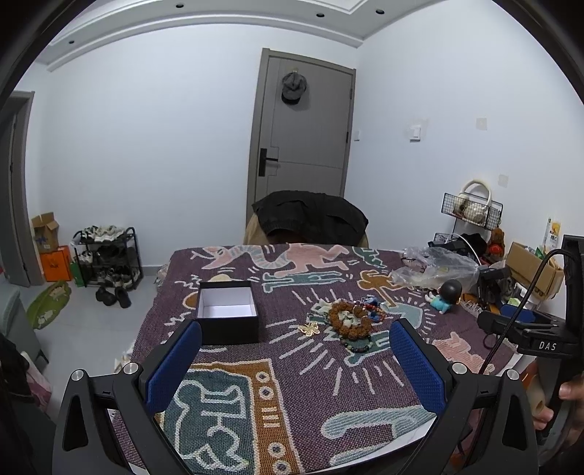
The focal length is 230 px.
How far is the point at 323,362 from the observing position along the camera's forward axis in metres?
0.33

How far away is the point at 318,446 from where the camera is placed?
0.640ft

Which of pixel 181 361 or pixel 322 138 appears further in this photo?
pixel 322 138

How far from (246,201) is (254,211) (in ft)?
3.20

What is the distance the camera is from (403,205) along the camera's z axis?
1.28 m

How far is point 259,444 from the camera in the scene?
19.3 cm

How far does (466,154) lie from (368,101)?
1062 millimetres

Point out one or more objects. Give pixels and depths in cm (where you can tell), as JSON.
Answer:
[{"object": "brown bead bracelet", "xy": [349, 319]}, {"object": "open black box", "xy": [226, 315]}, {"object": "dark bead bracelet", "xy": [360, 344]}, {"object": "crumpled clear plastic bag", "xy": [436, 268]}, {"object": "dark jacket", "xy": [310, 218], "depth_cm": 91.4}]

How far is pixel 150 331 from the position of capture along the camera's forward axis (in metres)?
0.32

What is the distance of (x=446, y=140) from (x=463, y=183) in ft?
0.86

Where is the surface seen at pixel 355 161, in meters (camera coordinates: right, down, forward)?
(0.535, -0.799, 1.781)

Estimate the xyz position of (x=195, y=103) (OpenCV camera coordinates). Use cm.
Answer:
(-78.2, -118.8, 136.3)

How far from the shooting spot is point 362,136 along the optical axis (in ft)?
5.36

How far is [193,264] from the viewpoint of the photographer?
0.58m

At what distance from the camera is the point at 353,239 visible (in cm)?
89.2

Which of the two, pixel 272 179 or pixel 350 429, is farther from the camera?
pixel 272 179

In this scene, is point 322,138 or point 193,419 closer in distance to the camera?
point 193,419

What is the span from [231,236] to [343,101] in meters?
1.60
